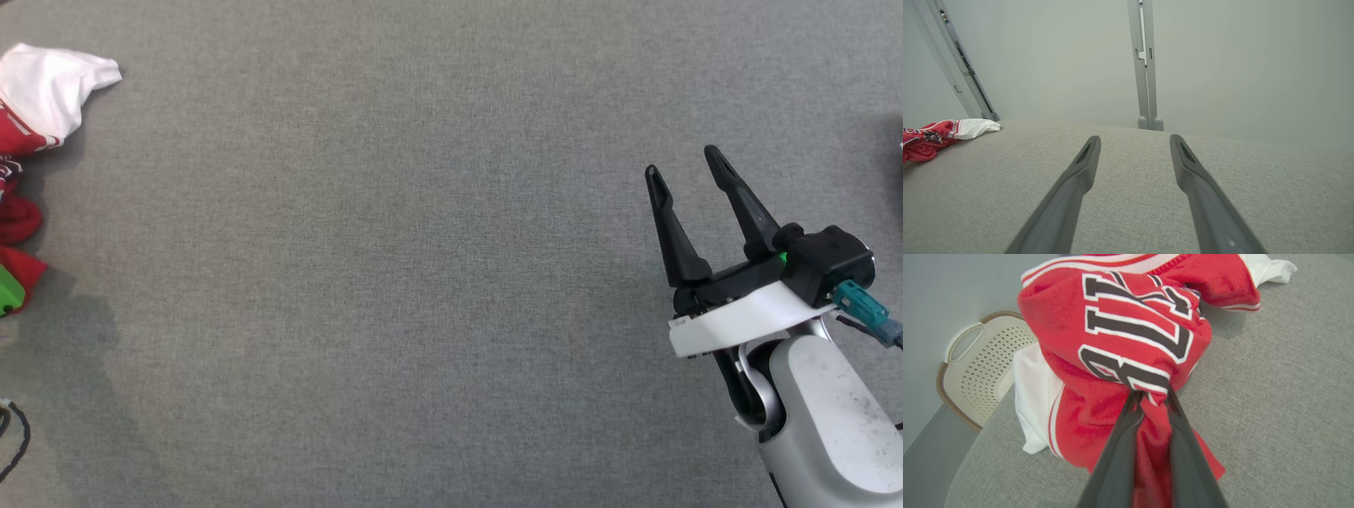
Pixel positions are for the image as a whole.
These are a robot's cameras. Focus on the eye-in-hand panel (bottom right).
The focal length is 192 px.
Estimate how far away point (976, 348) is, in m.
0.45
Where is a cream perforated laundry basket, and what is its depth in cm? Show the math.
Position in the image: (979, 368)
Opposite edges: (950, 408), (1016, 312)
Apparent size = sqrt((1016 - 950)^2 + (408 - 312)^2) = 116 px
Physical size: about 27.1 cm
Depth = focal length * physical size / apparent size = 192 * 27.1 / 116 = 44.9 cm
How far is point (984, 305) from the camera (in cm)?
43.3
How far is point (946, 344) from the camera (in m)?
0.40
